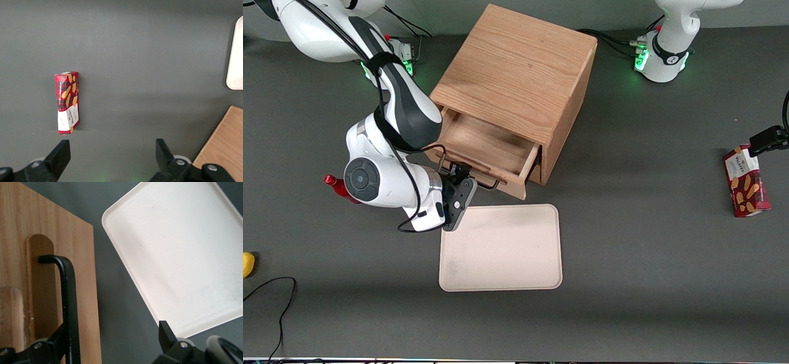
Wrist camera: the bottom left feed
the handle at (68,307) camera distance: 5 in
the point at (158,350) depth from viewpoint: 15 in
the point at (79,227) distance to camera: 9 in
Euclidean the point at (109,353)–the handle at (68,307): 14 in
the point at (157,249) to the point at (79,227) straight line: 8 in
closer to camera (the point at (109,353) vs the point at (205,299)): the point at (205,299)
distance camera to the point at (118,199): 16 in
